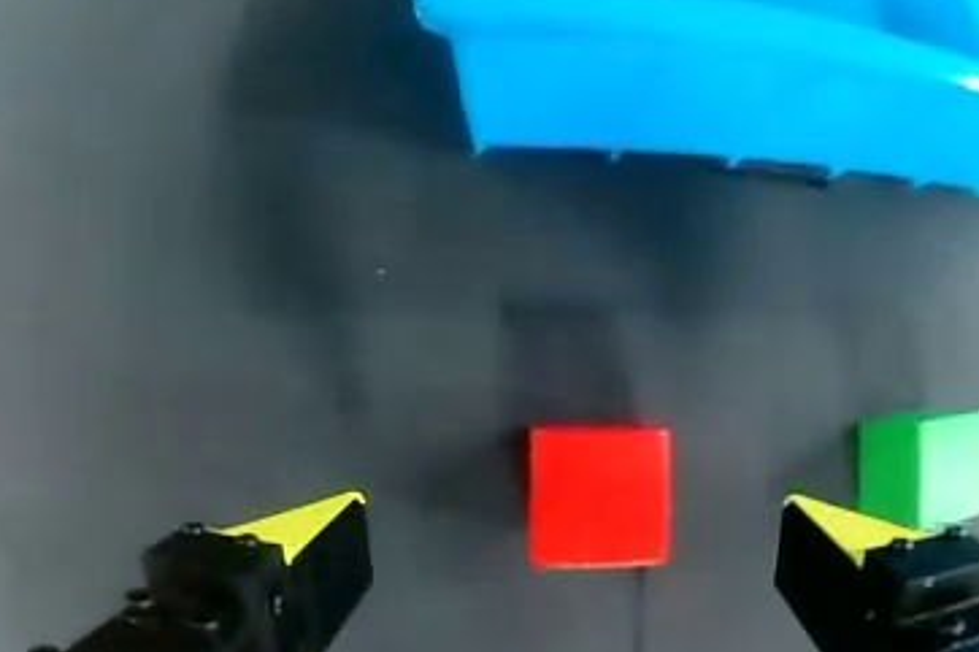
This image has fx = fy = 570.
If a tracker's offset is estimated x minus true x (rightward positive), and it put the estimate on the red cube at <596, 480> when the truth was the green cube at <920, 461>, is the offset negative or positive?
Negative.
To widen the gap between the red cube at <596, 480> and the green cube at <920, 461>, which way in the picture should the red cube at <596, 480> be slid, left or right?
Left.
